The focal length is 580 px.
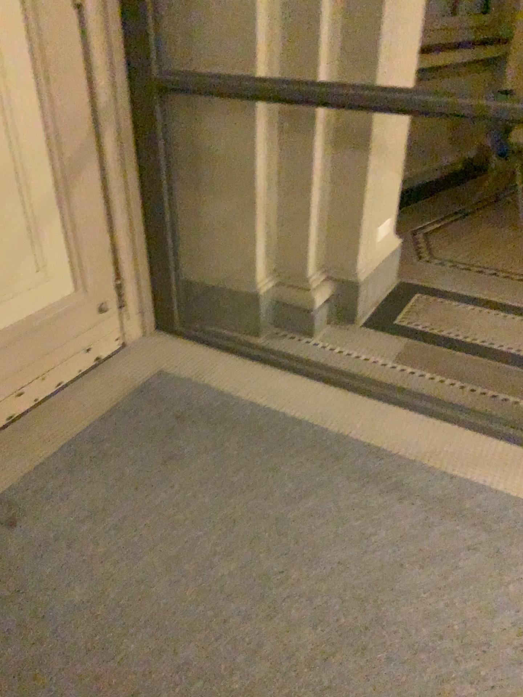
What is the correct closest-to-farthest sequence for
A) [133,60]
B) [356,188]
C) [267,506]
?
[267,506] < [133,60] < [356,188]

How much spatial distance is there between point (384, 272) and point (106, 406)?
1.71m

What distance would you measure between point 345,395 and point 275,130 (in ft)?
3.83

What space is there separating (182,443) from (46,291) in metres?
0.79

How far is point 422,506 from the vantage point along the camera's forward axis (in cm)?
189

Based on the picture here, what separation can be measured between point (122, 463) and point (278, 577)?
28.3 inches

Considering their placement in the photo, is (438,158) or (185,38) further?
(438,158)

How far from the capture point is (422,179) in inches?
188

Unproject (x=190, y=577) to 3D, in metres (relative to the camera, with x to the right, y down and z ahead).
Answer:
(-0.20, 0.68, 1.66)

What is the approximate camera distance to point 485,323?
9.64 feet

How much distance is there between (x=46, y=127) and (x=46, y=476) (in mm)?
1228

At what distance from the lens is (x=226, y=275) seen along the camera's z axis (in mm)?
2789

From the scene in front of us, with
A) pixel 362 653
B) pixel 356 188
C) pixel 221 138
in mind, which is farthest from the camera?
pixel 356 188

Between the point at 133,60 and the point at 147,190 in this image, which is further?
the point at 147,190

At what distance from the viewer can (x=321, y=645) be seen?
1.49 m

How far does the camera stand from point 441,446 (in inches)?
84.2

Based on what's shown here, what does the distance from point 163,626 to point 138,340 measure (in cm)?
151

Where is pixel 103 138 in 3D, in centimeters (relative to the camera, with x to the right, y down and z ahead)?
(-63, -81, 232)

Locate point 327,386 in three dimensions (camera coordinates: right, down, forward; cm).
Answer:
(28, 20, 247)

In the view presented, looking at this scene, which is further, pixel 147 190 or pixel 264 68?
pixel 147 190

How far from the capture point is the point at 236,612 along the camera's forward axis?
5.13 feet

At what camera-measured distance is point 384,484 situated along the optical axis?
1.98 meters

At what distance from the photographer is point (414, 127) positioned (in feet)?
14.8
